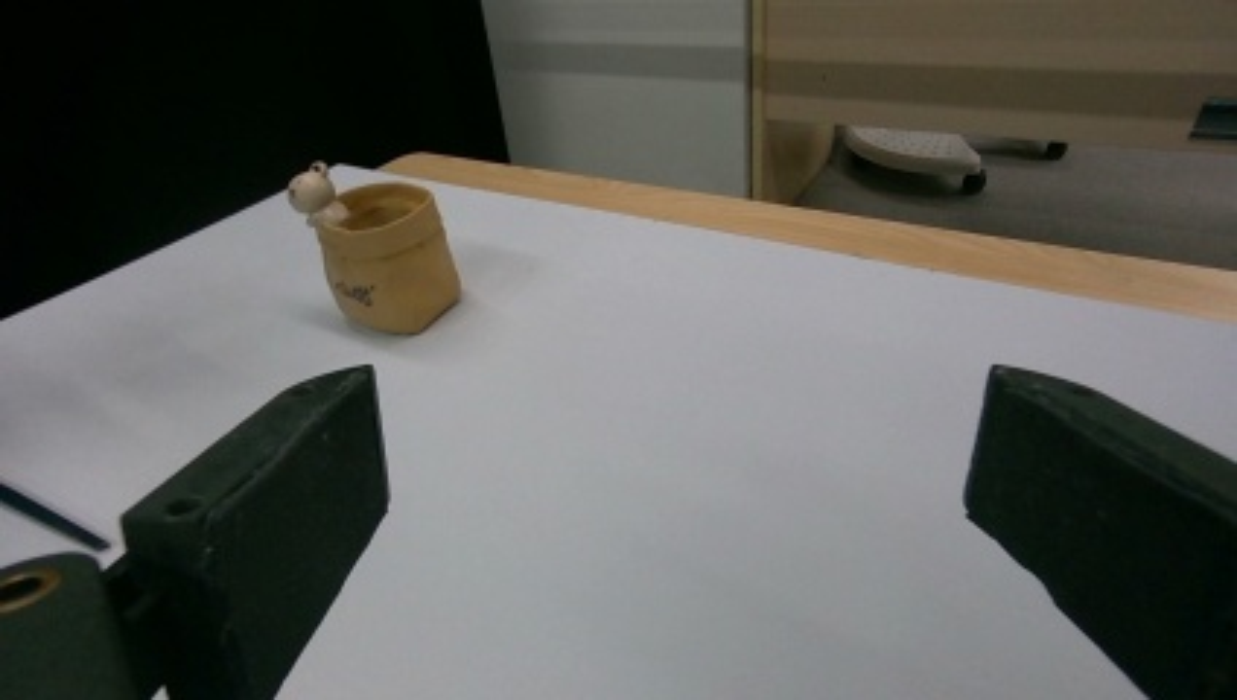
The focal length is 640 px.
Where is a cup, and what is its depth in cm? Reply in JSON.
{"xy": [383, 258], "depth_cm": 37.3}
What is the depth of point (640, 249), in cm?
45.9
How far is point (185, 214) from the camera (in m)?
1.100
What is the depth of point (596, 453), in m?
0.305
